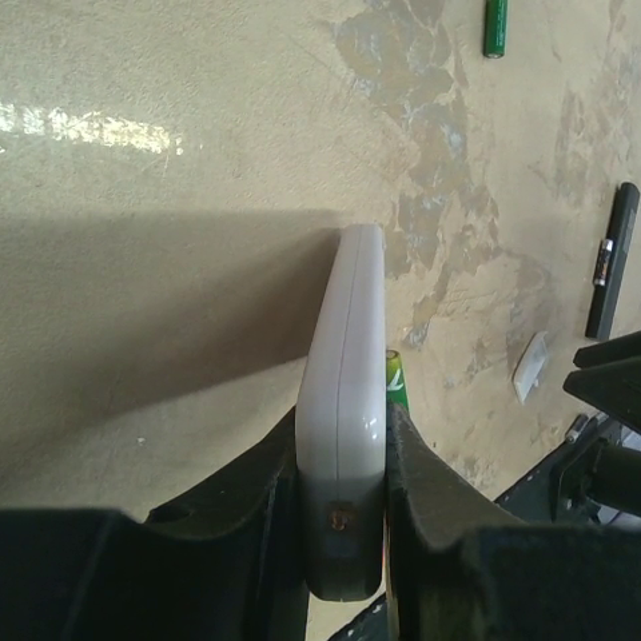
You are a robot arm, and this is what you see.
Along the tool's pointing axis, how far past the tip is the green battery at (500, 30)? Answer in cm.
21.3 centimetres
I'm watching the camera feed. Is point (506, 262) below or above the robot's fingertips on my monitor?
Above
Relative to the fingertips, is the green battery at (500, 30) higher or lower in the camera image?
Higher
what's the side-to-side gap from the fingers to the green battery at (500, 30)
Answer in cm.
Right: 7.2 centimetres
